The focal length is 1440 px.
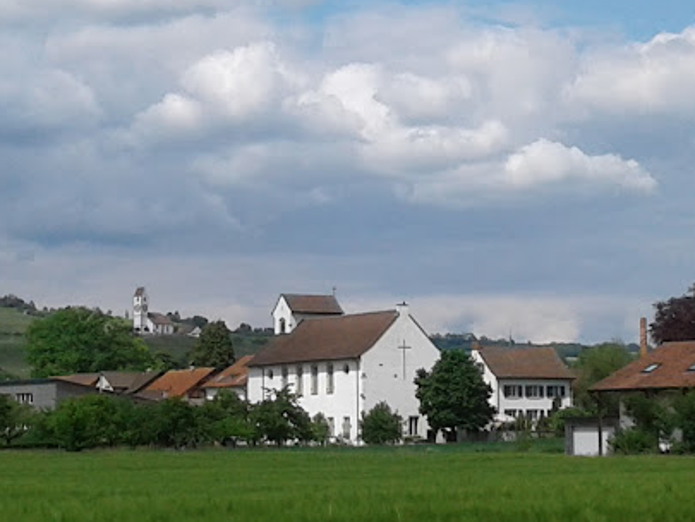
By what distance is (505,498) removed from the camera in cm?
2543

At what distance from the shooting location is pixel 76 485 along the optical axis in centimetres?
3581

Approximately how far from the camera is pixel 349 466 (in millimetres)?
55018

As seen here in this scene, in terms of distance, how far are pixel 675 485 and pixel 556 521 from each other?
9.76 m

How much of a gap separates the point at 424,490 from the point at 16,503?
8797 millimetres

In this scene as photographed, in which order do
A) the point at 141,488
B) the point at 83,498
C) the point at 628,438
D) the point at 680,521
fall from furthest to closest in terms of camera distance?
the point at 628,438 > the point at 141,488 > the point at 83,498 > the point at 680,521

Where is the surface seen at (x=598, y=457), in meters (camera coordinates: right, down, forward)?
(11.26, 8.85, 65.47)

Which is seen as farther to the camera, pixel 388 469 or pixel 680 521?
pixel 388 469

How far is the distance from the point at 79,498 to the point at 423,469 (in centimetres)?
2330

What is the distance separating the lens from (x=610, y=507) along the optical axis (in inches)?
906

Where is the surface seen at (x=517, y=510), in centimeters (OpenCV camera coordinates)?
(258, 381, 2210)

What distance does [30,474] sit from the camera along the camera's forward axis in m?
45.1

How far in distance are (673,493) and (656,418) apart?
48422 mm

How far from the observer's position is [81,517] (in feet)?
65.4

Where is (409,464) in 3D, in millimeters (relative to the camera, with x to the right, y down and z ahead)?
(2410, 7963, 56551)

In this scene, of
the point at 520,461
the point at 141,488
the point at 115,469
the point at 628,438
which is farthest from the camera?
the point at 628,438

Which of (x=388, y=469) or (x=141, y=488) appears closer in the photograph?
(x=141, y=488)

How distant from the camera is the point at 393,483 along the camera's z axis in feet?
117

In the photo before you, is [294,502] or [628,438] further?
[628,438]

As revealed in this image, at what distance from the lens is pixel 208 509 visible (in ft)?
73.1

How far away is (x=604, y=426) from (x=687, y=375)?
5.76 metres

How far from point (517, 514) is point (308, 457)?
47251 mm

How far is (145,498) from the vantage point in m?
26.0
